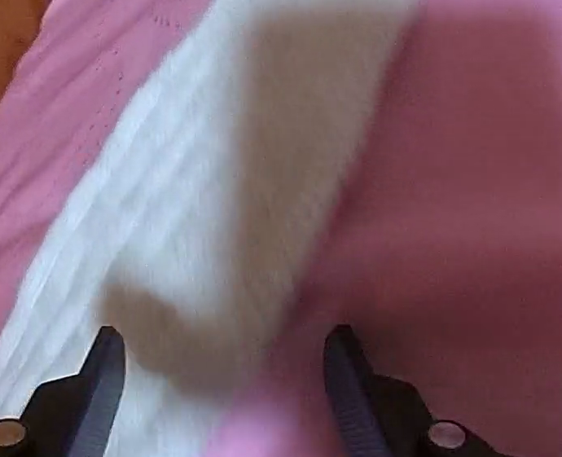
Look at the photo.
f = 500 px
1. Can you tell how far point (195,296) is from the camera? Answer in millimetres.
Looks like 149 millimetres.
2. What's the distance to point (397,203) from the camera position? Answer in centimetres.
The camera is 11.8 centimetres from point (397,203).
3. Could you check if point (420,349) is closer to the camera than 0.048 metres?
No.
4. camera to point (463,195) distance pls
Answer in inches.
About 4.3 inches from the camera.
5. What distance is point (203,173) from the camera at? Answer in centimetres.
I'd say 16.4 centimetres.
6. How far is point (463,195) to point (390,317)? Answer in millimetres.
Approximately 32 millimetres.
